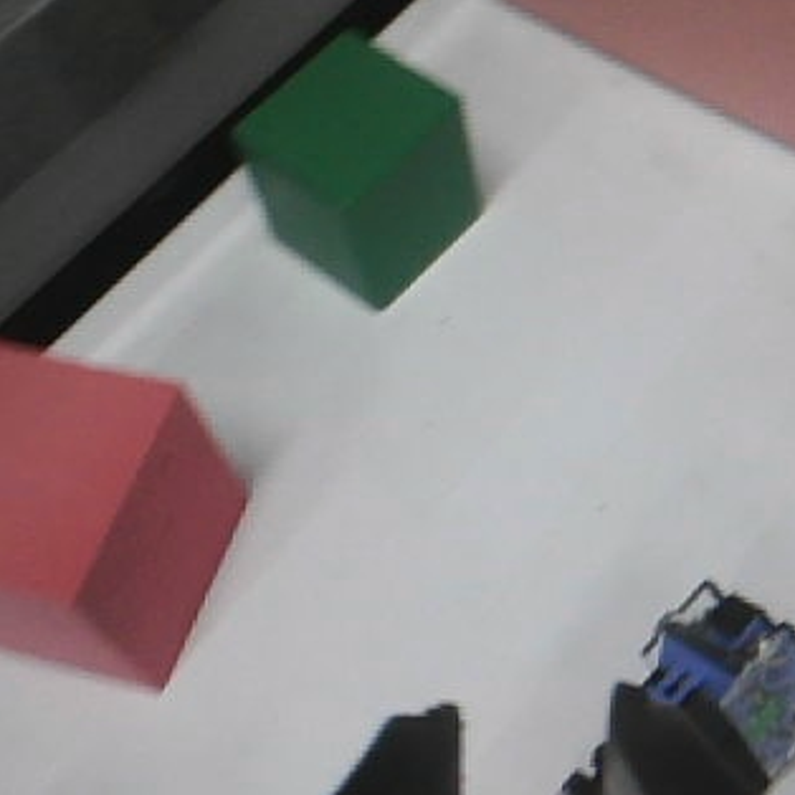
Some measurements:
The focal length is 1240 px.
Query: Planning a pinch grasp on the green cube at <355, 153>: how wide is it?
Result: 6.6 centimeters
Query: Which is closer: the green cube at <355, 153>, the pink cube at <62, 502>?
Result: The pink cube
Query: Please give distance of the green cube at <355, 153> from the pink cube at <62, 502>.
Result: 12.8 centimeters
